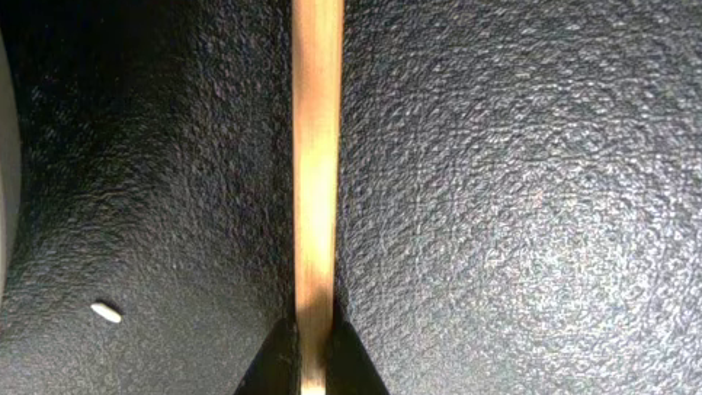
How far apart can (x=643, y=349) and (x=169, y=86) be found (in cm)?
10.9

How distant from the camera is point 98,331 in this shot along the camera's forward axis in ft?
0.31

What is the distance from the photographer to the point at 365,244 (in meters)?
0.09

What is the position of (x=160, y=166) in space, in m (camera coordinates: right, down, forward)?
(-0.033, -0.005, 0.078)

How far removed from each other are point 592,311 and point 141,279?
0.297 ft

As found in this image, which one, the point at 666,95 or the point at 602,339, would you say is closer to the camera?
the point at 666,95

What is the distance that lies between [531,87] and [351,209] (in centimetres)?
3.6

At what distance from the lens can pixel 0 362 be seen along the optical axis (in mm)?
99

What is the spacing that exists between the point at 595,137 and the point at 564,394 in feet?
0.21

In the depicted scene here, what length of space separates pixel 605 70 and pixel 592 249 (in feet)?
0.11

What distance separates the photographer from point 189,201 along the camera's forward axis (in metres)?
0.08

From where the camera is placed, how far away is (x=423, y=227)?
0.09 meters

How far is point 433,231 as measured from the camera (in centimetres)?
8.9

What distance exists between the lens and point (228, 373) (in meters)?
0.10

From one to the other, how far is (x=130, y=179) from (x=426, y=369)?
0.242 feet

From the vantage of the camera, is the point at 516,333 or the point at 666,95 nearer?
the point at 666,95

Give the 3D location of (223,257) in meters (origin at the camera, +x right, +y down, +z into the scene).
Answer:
(-0.024, 0.011, 0.089)

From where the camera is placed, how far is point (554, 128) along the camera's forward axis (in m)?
0.08

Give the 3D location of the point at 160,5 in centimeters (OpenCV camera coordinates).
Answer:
(-2.8, -2.8, 6.6)

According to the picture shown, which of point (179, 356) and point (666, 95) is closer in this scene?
point (666, 95)

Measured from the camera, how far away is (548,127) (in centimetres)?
8.0
